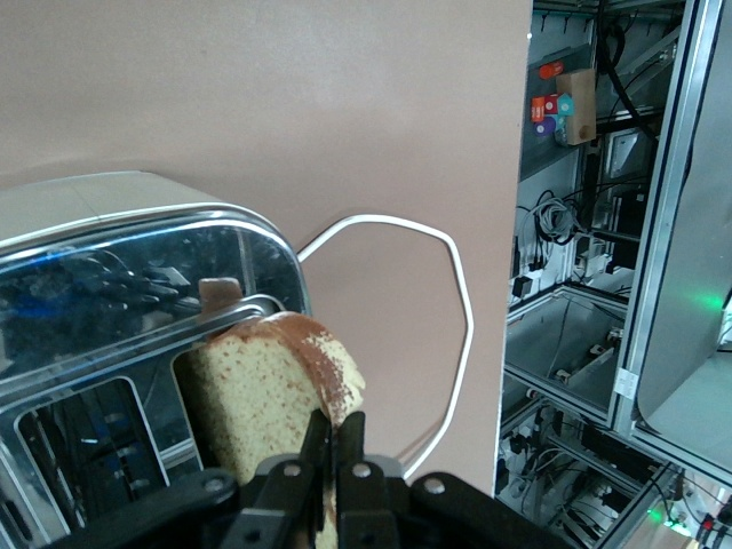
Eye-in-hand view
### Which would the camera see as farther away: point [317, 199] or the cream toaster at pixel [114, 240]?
My answer is point [317, 199].

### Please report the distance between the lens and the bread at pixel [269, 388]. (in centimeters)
Close to 16.9 cm.

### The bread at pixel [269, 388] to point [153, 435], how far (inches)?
approx 2.3 in

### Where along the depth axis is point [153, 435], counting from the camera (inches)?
7.2 in or so.

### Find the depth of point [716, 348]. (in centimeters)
Its depth is about 152.1 cm.

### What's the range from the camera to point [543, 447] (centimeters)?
The camera is 239.5 cm from point [543, 447].

